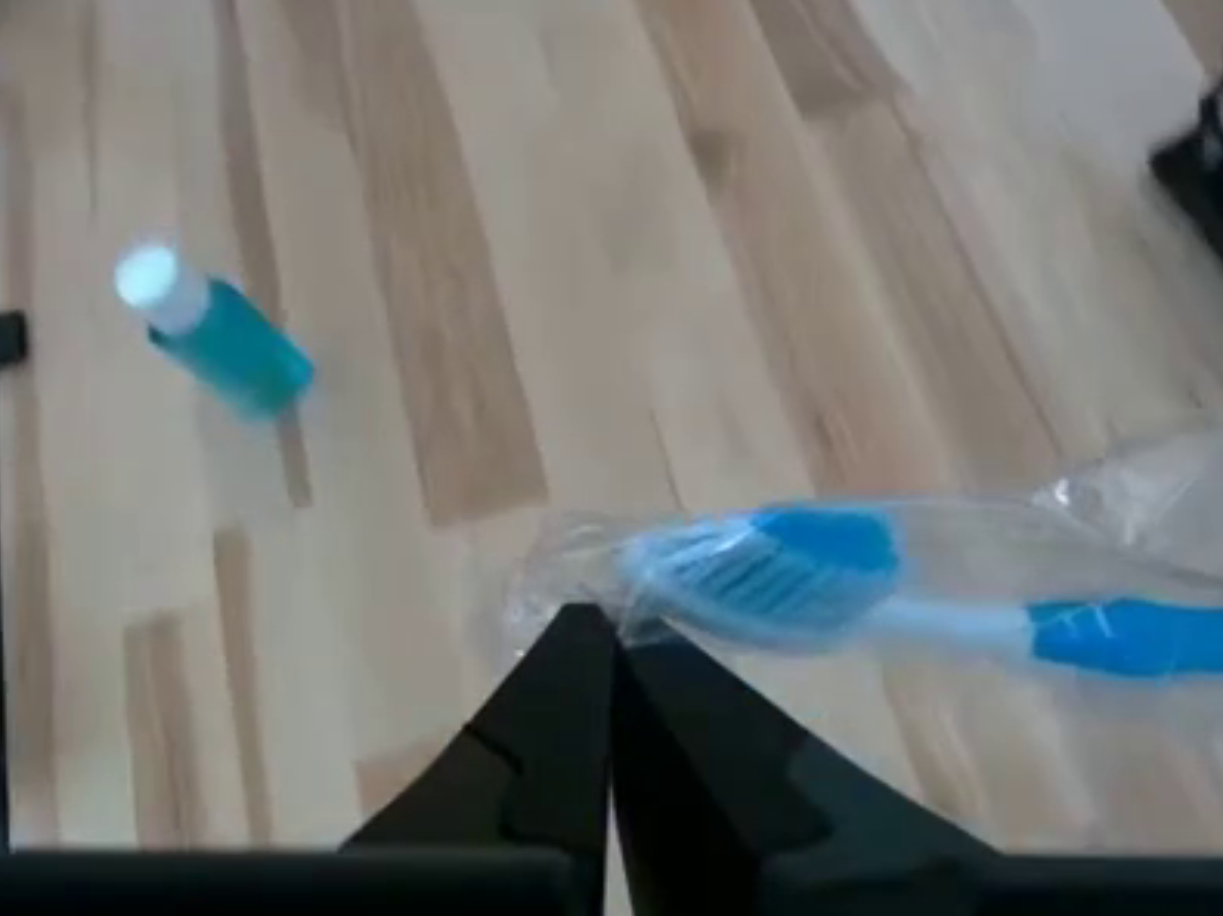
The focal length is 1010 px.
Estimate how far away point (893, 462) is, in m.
0.335
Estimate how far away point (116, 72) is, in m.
0.497
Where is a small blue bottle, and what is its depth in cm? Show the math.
Pixel: (212, 332)
Edges: (178, 358), (242, 295)
Span in pixels = √((242 - 178)² + (358 - 295)²) = 90 px
Real span ≈ 3.2 cm
Distance = focal length · real span / span in pixels = 1010 · 3.2 / 90 = 35.9 cm
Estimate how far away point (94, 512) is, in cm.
41.4
